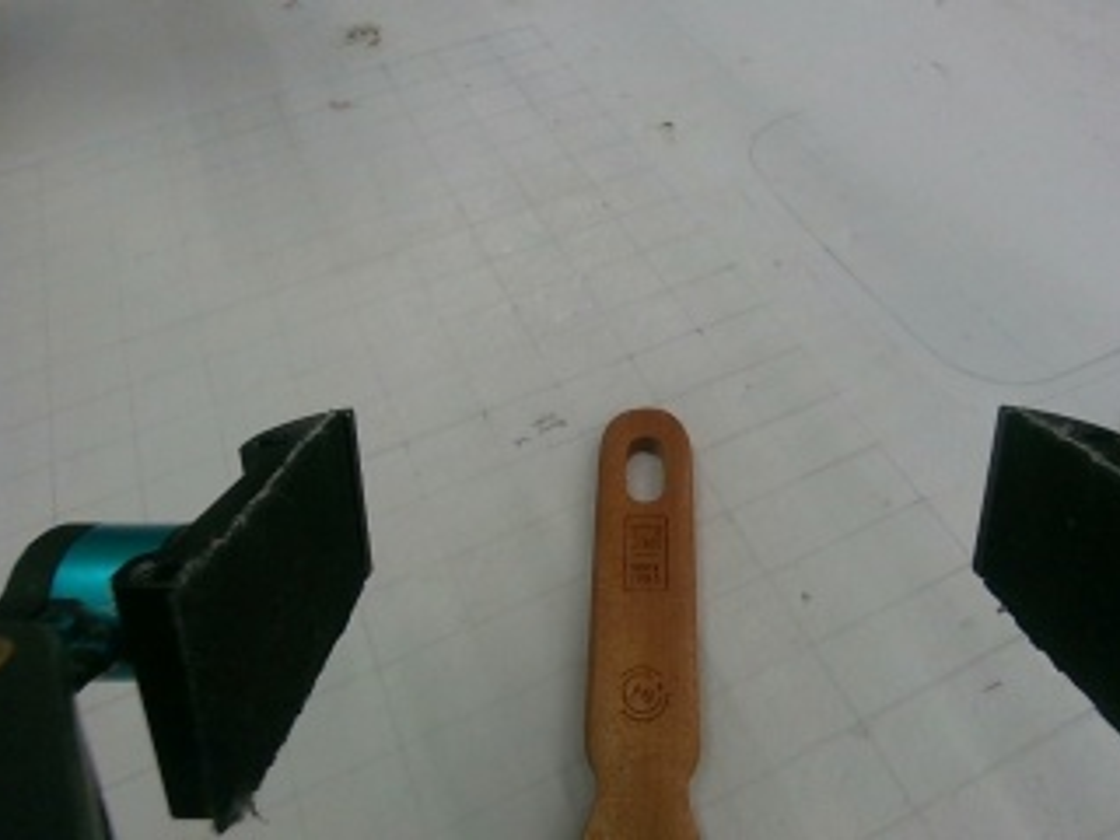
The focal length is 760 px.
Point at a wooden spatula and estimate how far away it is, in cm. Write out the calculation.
Position in the image: (645, 659)
Opposite edges: (593, 624), (694, 624)
Size in pixels = 694 - 593 = 101 px
True size ≈ 2.3 cm
Depth = focal length × true size / size in pixels = 760 × 2.3 / 101 = 17.3 cm
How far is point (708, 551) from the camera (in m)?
0.193
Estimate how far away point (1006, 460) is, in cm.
9.2
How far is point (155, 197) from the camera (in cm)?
28.9
